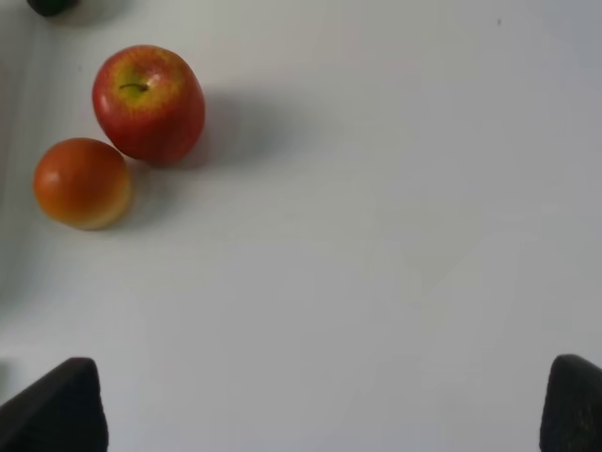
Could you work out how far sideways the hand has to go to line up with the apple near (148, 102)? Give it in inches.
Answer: Left: 4.0 inches.
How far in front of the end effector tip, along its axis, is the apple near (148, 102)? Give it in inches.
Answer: 12.1 inches.
